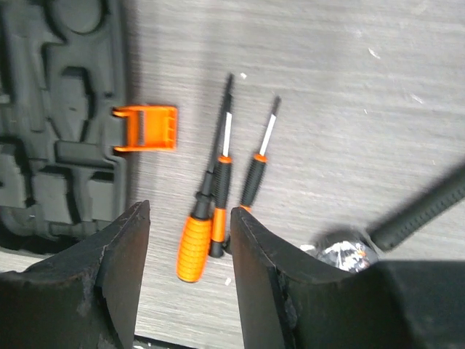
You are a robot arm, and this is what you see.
Query: What direction should the gripper shift laterally to get closer to the case at (x=10, y=137)? Answer in JSON.
Result: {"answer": "left"}
Query: Does the claw lie to the right of the small orange-and-black precision screwdriver at (x=258, y=161) here? Answer in JSON.
Result: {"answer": false}
